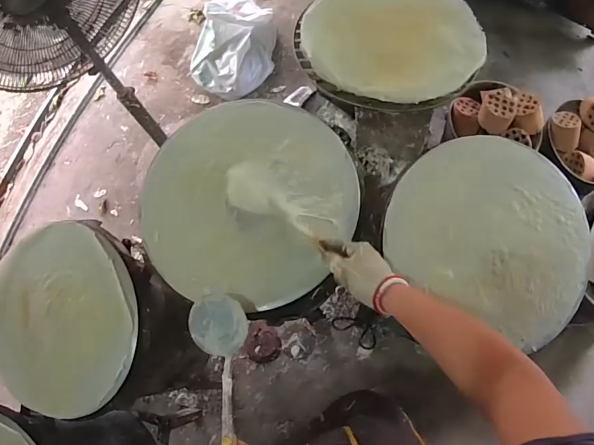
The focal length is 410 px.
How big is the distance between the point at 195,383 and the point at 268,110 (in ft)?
2.665

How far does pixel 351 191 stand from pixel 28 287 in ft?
2.132

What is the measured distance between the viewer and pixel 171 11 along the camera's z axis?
201.2cm

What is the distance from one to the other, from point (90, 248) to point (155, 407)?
3.074 feet

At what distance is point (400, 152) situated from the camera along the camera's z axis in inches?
42.48

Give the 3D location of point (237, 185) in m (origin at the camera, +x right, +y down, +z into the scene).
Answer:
(-0.102, -0.062, 0.700)

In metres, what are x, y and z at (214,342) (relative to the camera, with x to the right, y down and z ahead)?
(-0.126, 0.189, 0.615)

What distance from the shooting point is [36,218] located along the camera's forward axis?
5.471 feet

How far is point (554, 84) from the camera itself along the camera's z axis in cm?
164.5

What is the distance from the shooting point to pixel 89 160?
5.636 feet

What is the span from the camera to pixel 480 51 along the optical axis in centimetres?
72.6

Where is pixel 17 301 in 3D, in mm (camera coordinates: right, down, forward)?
(-560, 173, 683)

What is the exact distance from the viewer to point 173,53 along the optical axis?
6.272 feet

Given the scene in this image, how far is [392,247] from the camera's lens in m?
0.660

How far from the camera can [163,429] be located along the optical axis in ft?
3.603
